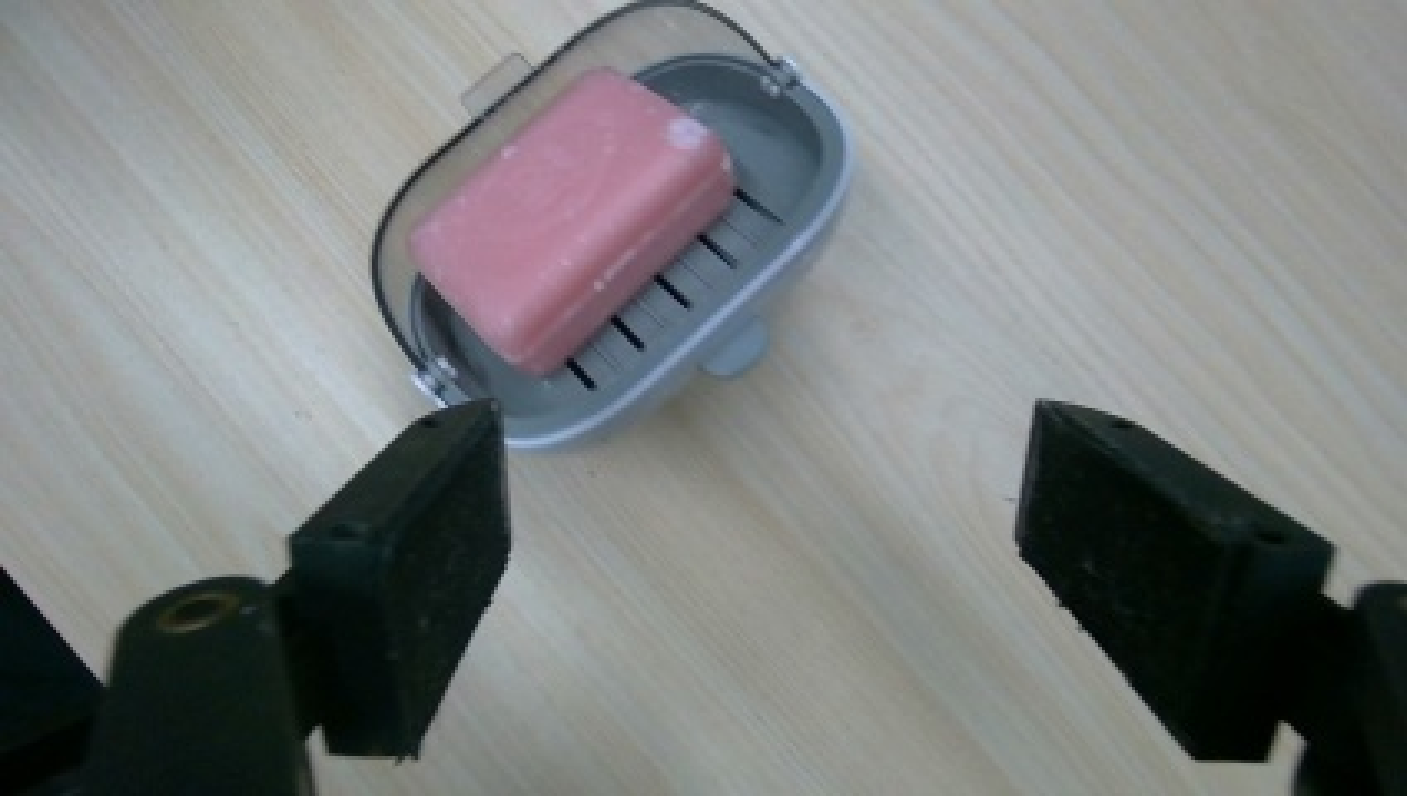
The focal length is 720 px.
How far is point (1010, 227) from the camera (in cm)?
24.5
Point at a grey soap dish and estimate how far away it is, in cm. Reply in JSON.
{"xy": [754, 263], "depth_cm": 18.3}
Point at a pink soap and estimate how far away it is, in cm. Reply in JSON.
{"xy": [572, 213], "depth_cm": 17.6}
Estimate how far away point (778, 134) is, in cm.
20.5
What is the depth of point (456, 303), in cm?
18.0
